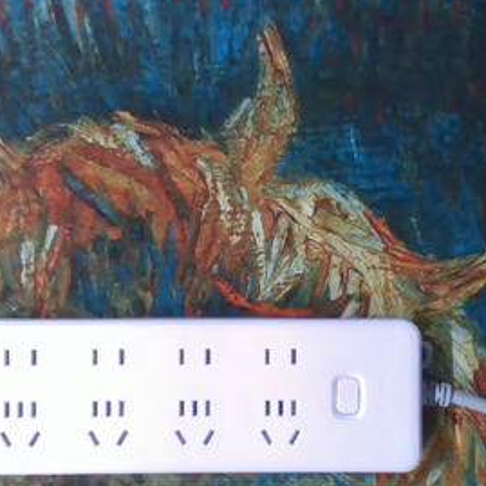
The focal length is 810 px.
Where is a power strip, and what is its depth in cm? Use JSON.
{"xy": [91, 396], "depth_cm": 39.7}
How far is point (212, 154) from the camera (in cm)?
42.7
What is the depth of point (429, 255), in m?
0.428
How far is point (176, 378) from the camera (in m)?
0.398
